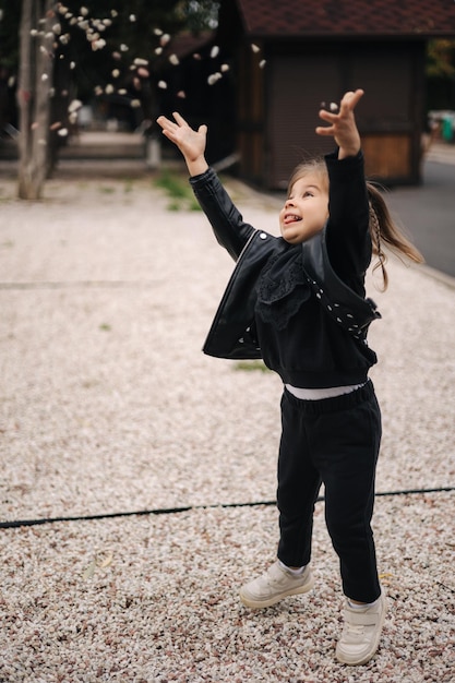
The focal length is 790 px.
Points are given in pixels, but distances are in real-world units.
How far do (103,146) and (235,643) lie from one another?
115 feet

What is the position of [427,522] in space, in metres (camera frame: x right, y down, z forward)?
(0.79, 0.71, 3.12)

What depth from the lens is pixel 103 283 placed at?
7855mm

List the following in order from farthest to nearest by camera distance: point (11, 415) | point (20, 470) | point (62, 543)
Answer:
point (11, 415) → point (20, 470) → point (62, 543)

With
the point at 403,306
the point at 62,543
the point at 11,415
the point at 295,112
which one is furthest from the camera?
the point at 295,112

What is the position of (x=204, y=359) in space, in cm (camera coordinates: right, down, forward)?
(-16, 12, 542)

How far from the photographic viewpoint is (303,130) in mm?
16031

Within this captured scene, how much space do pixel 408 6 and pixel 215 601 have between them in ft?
50.3

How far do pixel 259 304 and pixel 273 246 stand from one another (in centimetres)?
18

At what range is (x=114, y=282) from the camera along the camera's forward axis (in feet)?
25.9

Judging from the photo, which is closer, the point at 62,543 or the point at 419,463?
the point at 62,543

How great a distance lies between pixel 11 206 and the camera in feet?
45.4

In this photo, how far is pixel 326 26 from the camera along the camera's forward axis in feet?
48.5

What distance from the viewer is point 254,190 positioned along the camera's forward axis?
16.9 meters

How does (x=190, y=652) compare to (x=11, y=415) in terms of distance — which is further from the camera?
(x=11, y=415)

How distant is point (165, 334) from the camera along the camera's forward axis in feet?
19.8

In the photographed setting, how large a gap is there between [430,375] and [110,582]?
2.91 metres

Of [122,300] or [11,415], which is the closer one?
[11,415]

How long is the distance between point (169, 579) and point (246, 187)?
611 inches

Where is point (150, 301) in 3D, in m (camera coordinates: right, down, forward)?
(-0.69, -0.36, 7.07)

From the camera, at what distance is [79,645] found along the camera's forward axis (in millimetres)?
2359

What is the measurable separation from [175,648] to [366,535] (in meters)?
0.67

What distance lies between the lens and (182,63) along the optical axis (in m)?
27.5
